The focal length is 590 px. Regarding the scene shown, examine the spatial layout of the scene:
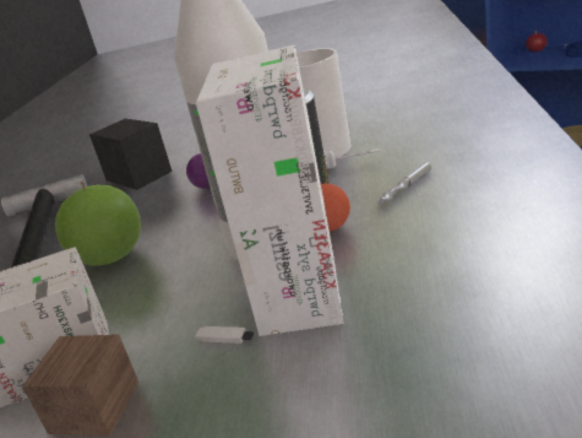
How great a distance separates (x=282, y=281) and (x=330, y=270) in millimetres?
34

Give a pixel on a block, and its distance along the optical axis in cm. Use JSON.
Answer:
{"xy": [82, 385], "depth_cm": 35.8}

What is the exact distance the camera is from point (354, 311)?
0.449m

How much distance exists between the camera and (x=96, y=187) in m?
0.575

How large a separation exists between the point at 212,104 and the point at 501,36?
6.119 feet

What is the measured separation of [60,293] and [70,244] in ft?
0.527

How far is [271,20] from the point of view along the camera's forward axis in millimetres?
1707

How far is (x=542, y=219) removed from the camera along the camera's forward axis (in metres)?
0.515

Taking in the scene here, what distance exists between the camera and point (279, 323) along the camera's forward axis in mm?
436

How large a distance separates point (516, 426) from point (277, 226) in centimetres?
18.3

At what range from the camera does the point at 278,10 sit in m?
1.790

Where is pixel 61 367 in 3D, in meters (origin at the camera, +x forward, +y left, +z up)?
(0.378, 0.152, -0.098)

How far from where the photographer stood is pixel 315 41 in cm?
133.0

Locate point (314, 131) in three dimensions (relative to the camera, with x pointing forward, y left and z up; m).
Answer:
(0.590, -0.022, 0.085)

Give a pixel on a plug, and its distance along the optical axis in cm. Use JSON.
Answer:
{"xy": [223, 334], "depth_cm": 44.3}

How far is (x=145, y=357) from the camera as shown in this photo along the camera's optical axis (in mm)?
444
